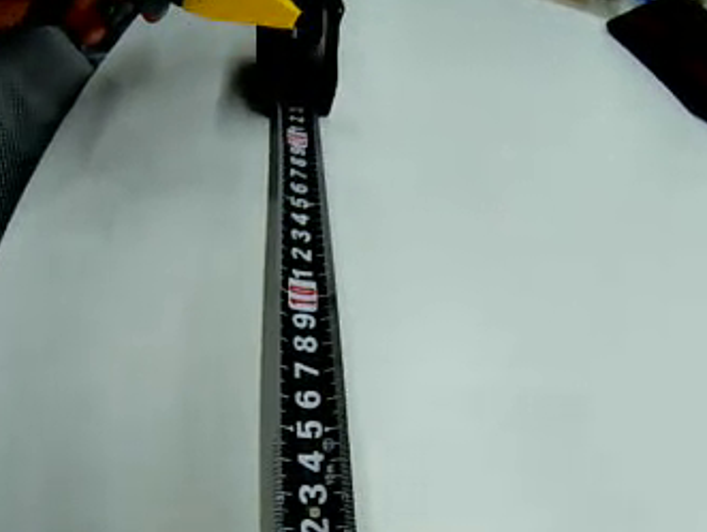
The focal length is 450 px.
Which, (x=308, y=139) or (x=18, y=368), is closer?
(x=18, y=368)

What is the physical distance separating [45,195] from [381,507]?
21.1 cm

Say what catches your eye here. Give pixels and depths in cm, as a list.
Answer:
- case [283, 65]: 24.8 cm
- blade [310, 342]: 15.1 cm

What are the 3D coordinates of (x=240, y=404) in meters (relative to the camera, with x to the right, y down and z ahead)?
(-0.036, 0.044, 0.137)

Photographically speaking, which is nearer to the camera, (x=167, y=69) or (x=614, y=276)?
(x=614, y=276)

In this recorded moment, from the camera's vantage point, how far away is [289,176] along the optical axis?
207mm

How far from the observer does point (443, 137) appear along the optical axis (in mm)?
229

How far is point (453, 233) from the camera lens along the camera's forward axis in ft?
0.618

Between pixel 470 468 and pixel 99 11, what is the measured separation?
0.937 ft

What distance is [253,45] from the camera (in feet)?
1.000

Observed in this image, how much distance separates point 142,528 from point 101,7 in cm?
25.9

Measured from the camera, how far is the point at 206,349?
0.148m

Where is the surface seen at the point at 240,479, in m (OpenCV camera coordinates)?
(-0.034, 0.064, 0.122)

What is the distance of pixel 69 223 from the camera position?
179 mm

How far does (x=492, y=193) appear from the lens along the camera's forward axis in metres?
0.207

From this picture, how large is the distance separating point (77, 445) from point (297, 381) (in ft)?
0.260

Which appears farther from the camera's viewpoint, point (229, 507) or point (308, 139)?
point (308, 139)

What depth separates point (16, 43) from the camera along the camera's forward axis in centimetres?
24.1
